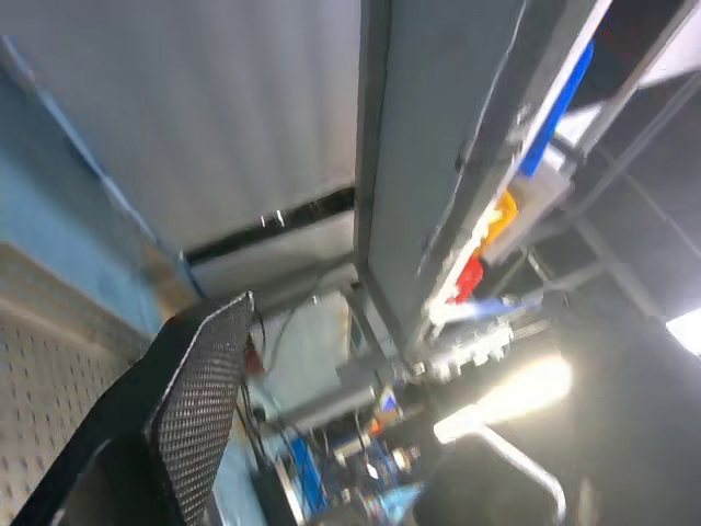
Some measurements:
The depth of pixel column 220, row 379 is 0.081 m.
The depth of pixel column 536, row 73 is 0.274 m.
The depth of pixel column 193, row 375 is 0.070 m.
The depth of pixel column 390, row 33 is 0.438 m.
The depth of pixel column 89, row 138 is 0.570 m.
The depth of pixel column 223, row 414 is 0.082 m.
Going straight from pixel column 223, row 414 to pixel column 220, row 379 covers 0.007 m.
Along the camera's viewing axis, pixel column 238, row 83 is 0.616 m out.
